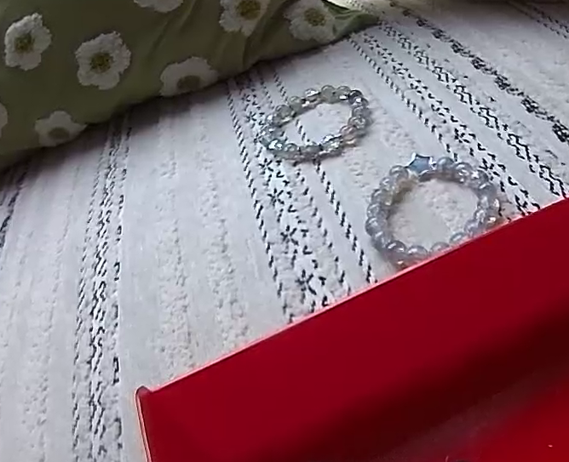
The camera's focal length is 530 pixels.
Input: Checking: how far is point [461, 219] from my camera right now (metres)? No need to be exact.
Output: roughly 0.23 meters
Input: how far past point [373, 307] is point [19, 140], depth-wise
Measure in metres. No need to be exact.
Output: roughly 0.27 meters
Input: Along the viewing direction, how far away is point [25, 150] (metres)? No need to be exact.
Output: roughly 0.42 meters
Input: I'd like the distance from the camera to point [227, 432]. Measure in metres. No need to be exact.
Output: roughly 0.15 meters
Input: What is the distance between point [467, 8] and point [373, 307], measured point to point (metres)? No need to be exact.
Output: roughly 0.38 meters
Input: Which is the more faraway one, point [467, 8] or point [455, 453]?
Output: point [467, 8]
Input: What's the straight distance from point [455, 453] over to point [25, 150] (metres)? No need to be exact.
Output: roughly 0.42 meters
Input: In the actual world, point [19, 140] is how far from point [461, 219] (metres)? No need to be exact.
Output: roughly 0.37 meters
